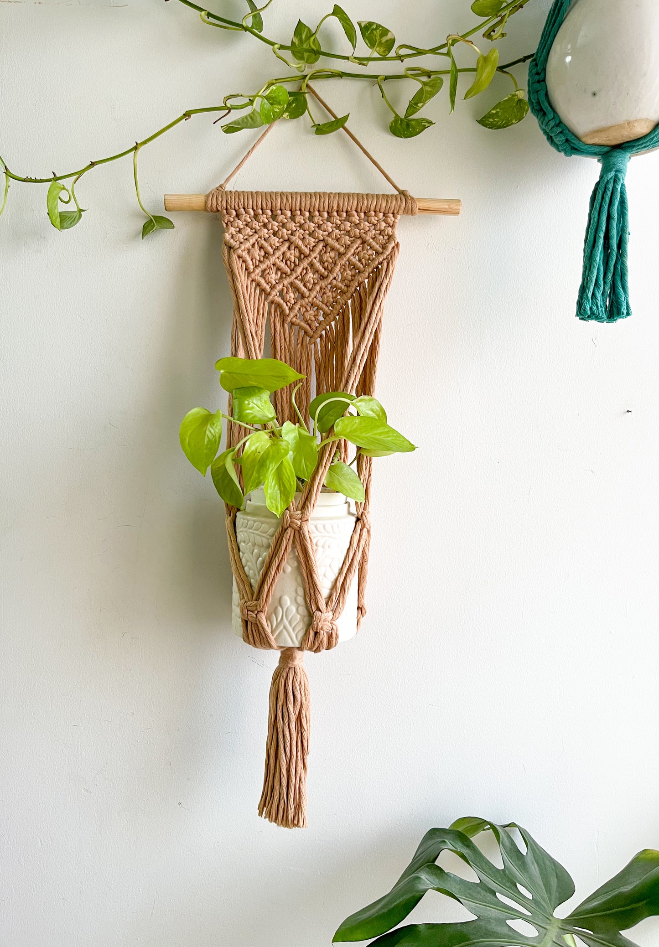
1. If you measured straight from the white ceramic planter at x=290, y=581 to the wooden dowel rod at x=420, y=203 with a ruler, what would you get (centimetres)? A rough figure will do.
40
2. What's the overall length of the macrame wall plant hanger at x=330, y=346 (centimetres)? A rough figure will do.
72
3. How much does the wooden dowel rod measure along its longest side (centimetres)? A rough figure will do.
30
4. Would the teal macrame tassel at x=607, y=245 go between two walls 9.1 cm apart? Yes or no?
yes
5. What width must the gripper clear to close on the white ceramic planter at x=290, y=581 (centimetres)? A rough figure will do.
11
